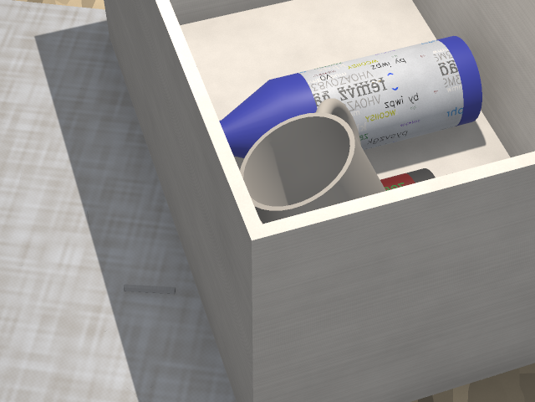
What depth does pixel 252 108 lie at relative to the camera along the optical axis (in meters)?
0.718

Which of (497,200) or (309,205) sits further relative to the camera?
(309,205)

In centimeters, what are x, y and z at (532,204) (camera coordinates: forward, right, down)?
(50.7, 13.1, 0.2)

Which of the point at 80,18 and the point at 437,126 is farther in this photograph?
the point at 80,18

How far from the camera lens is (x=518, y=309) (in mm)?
594

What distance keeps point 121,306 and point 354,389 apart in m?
0.175

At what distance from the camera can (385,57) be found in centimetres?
73.8

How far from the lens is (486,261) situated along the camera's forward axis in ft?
1.761

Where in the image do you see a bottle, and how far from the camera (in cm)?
(372, 95), 72.0 cm

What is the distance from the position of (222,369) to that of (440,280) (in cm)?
18.3

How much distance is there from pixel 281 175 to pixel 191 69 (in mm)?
140

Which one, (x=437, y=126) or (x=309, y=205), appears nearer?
(x=309, y=205)

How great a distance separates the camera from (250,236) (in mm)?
452

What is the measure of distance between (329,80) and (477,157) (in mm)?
132

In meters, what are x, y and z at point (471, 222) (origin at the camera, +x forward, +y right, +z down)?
(0.501, 0.099, 0.010)

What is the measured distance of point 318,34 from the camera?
84.4cm

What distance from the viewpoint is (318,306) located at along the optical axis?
1.691 feet

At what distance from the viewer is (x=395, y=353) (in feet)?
1.922
